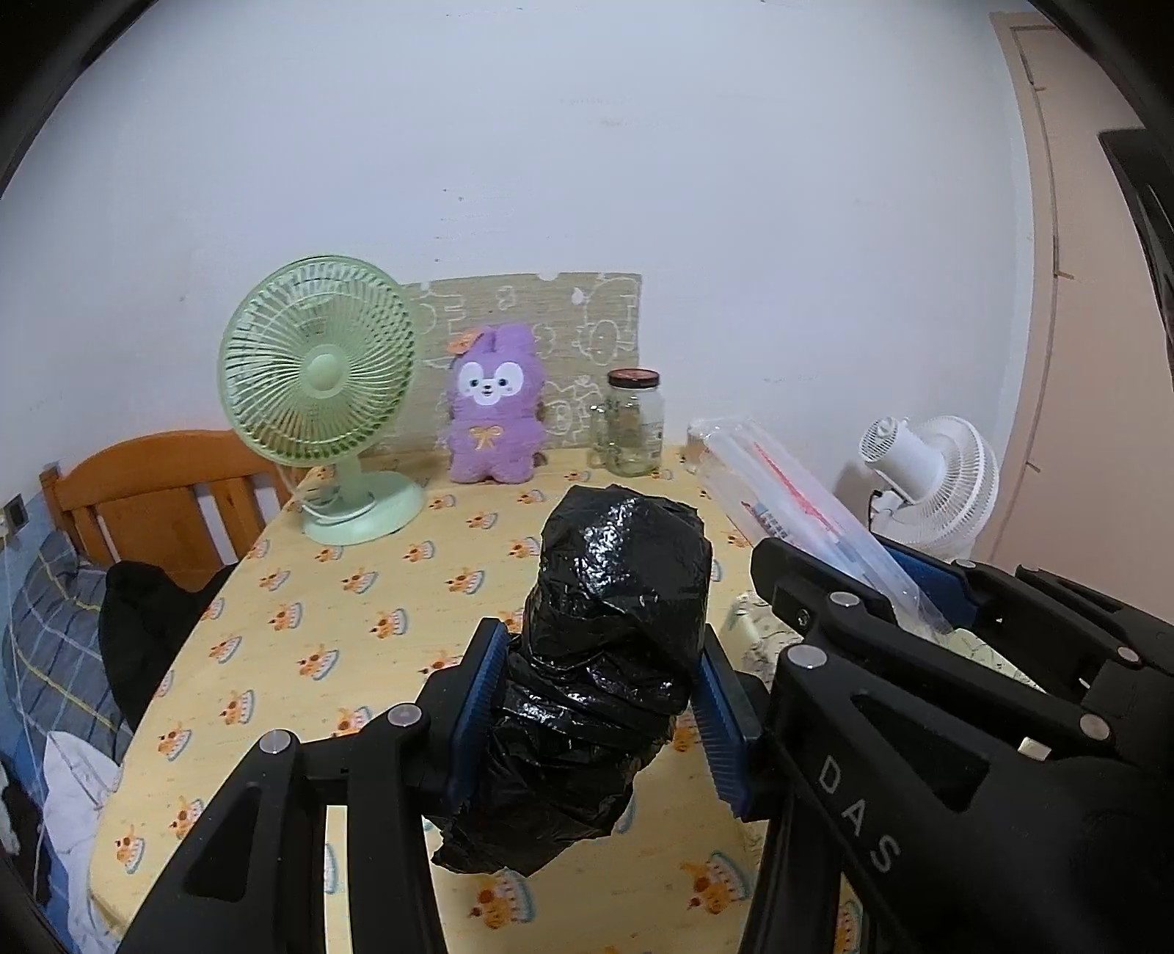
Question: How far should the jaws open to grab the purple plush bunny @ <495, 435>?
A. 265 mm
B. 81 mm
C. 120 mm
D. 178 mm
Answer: C

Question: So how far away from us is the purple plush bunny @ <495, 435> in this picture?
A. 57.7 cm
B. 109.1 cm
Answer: A

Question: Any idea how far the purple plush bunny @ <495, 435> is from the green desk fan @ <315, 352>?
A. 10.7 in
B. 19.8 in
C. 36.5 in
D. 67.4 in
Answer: A

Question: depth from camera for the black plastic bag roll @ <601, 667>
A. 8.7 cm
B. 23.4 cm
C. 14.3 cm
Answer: A

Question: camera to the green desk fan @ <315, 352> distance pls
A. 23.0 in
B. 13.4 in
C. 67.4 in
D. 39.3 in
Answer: B

